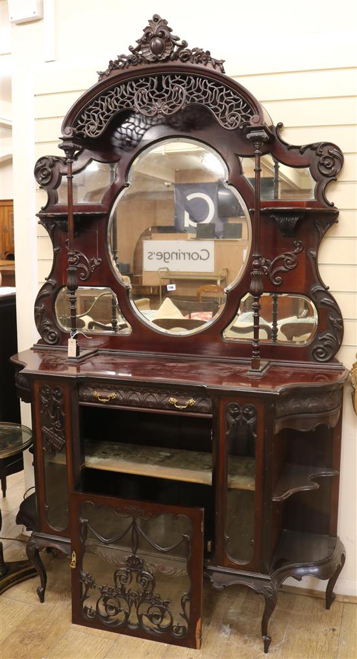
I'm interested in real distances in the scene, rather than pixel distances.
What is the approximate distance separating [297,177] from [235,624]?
2.10 m

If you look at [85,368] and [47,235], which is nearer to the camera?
[85,368]

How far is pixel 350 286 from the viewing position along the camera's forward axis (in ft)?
8.97

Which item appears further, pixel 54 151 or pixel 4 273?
pixel 4 273

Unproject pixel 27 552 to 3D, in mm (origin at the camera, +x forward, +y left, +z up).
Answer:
(2848, 733, -1079)

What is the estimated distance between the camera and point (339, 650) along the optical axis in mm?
2572

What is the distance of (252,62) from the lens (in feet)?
9.04

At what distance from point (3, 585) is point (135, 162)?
7.36 feet

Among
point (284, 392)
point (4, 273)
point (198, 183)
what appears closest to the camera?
point (284, 392)

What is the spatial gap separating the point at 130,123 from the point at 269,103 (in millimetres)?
683

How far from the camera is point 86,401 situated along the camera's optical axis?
106 inches

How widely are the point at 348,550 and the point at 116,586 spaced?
3.85ft

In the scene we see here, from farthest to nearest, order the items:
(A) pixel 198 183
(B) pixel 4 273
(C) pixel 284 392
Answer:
(B) pixel 4 273 > (A) pixel 198 183 > (C) pixel 284 392

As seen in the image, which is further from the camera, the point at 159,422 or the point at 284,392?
the point at 159,422

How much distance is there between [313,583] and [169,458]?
1.01 metres

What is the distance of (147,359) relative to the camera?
2.95 meters

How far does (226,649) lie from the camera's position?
8.44ft

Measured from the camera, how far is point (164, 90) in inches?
104

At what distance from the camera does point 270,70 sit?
273cm

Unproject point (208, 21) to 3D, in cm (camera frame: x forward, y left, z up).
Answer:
(281, -14, 148)

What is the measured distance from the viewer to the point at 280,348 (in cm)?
281

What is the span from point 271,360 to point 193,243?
68 centimetres

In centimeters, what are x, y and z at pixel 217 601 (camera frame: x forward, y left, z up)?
(292, -20, -135)
